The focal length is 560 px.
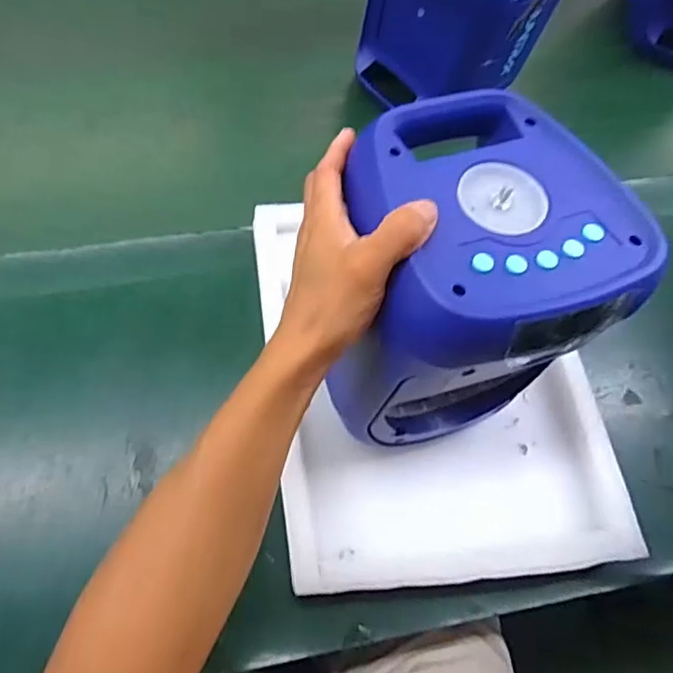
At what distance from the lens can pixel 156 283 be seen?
0.549 metres

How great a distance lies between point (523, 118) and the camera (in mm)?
370

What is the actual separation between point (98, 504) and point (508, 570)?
35.2 centimetres

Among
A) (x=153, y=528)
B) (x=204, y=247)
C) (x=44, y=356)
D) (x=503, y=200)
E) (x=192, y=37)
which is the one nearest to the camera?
(x=153, y=528)

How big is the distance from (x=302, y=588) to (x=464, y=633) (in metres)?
0.223

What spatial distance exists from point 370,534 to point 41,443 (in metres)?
0.295

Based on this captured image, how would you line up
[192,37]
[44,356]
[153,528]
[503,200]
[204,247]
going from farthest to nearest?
1. [192,37]
2. [204,247]
3. [44,356]
4. [503,200]
5. [153,528]

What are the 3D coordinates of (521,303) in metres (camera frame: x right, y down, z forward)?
(0.095, -0.019, 0.306)

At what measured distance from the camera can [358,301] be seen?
311 mm

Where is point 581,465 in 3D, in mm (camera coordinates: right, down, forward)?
(212, 111, 532)

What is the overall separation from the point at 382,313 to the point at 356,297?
0.077 feet

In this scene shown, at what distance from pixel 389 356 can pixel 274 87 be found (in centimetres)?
70.5

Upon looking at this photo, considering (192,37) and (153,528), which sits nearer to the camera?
(153,528)

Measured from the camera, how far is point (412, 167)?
33.9 cm

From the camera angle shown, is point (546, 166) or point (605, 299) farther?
point (546, 166)

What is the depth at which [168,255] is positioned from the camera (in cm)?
56.0

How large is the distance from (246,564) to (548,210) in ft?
0.890

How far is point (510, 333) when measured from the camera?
30.4 cm

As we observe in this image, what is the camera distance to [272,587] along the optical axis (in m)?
0.486

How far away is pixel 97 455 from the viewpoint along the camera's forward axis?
483 millimetres

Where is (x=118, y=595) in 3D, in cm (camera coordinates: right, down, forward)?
(-11.3, 13.3, 29.0)

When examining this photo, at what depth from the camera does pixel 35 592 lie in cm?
44.5

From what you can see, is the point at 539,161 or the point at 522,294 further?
the point at 539,161
